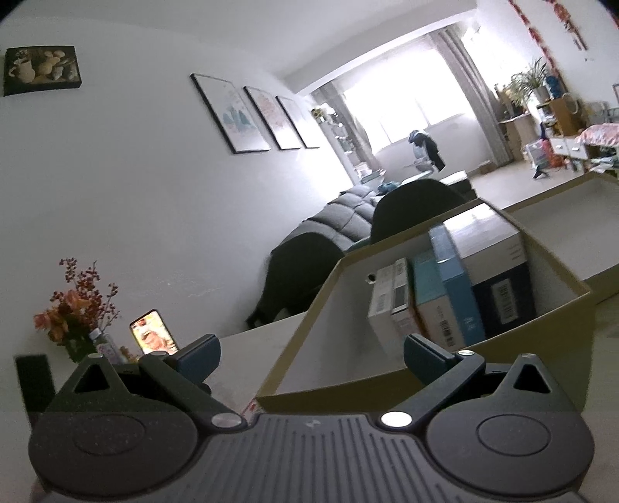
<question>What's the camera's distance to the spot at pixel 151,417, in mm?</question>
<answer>52 millimetres.</answer>
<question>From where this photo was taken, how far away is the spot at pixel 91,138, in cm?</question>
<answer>79.8 centimetres.</answer>
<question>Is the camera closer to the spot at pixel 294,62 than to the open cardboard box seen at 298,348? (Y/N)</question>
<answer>N.</answer>
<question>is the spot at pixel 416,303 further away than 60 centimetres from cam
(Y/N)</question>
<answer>N.</answer>
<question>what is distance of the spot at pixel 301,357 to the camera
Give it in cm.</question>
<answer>28.0 centimetres.</answer>
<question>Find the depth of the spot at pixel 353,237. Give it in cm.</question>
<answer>209.8 centimetres.</answer>
